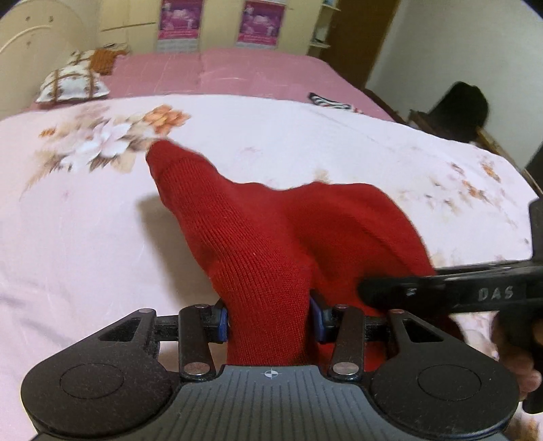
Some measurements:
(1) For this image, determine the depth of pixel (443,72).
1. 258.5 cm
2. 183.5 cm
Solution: 2
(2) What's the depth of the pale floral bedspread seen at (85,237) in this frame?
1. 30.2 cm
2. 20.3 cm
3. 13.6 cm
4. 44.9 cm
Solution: 2
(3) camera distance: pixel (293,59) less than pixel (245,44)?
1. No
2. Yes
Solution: 2
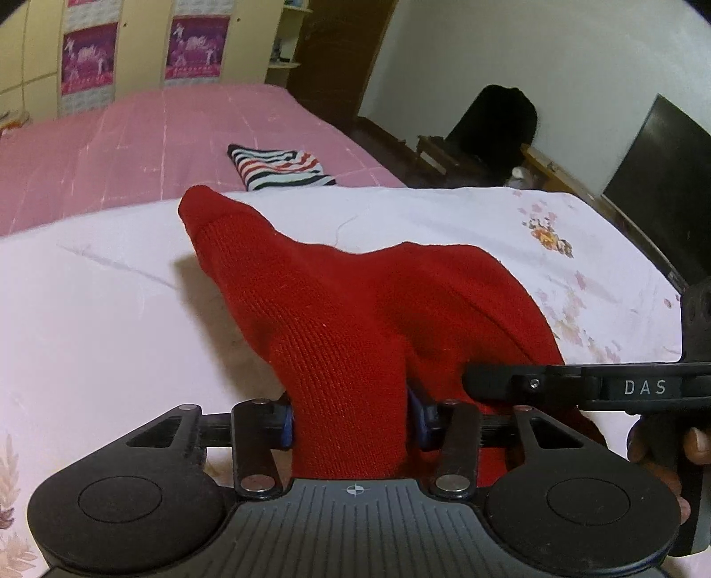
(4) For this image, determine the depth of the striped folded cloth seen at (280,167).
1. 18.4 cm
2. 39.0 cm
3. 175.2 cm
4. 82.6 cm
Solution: 4
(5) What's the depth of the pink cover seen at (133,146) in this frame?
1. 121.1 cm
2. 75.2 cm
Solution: 2
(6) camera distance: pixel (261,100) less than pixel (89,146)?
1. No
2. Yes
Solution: 1
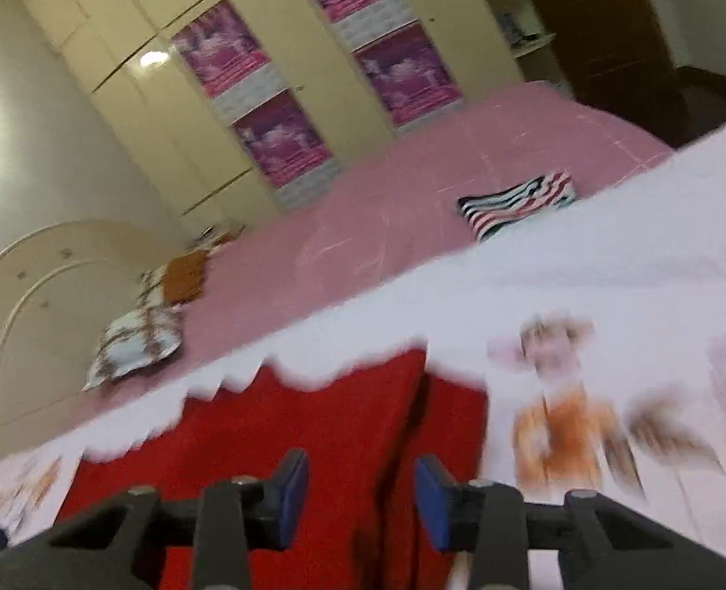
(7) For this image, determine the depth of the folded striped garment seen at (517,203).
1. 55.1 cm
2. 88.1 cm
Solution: 2
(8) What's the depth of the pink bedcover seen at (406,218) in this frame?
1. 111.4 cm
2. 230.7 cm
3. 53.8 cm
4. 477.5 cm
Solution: 1
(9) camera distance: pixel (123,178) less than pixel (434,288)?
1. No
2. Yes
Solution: 1
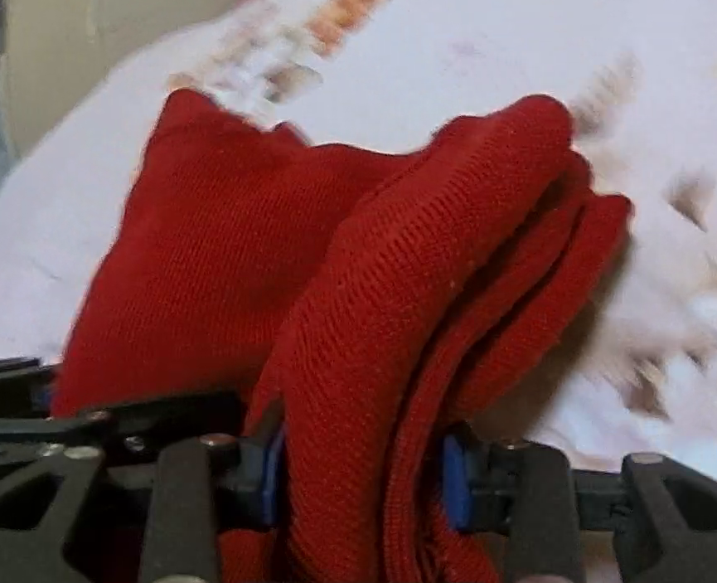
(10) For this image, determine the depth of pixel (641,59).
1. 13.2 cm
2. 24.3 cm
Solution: 2
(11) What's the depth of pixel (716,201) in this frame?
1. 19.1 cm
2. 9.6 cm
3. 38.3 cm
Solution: 1
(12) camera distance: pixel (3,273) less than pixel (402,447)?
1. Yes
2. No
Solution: 2
